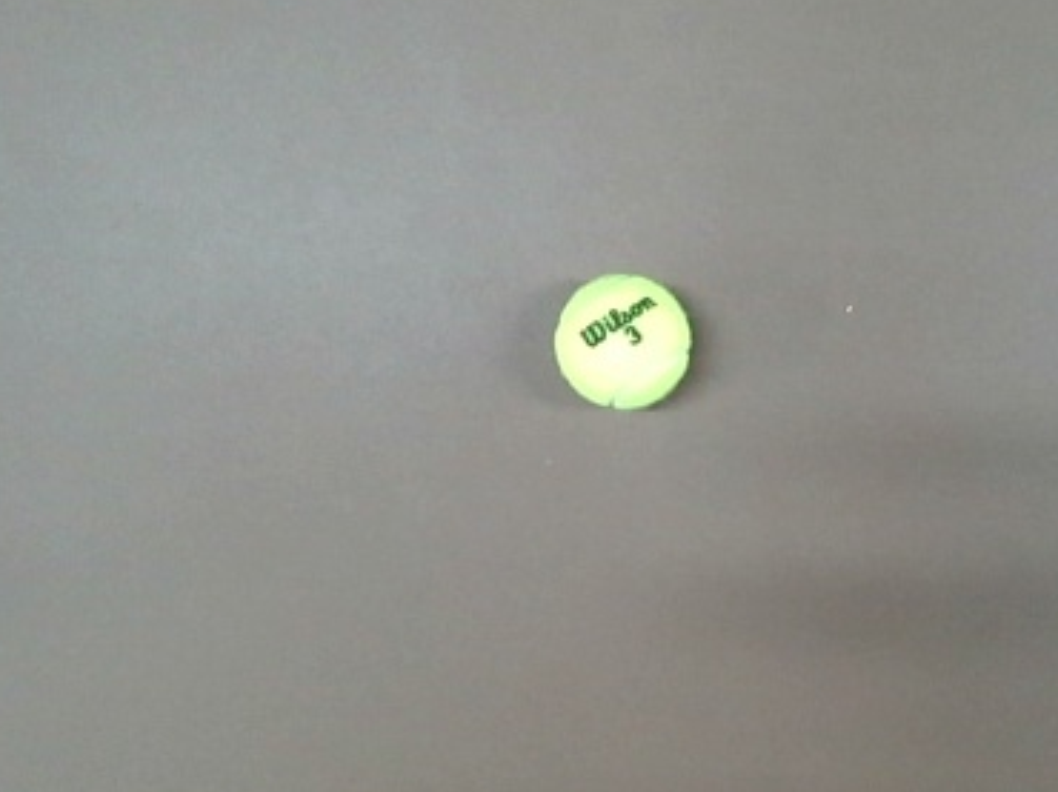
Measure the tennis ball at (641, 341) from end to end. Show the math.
True size ≈ 6.7 cm
Edge pixels: (556, 341), (690, 341)
Size in pixels = 690 − 556 = 134 px
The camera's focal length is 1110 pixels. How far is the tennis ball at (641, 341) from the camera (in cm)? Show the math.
Distance from the camera = focal length × true size ÷ size in pixels = 1110 × 6.7 ÷ 134 = 55.5 cm
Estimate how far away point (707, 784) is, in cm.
63.6
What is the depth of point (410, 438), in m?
0.608
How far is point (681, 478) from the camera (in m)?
0.612
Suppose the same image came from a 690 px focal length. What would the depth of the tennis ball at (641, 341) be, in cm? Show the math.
Distance from the camera = focal length × true size ÷ size in pixels = 690 × 6.7 ÷ 134 = 34.5 cm
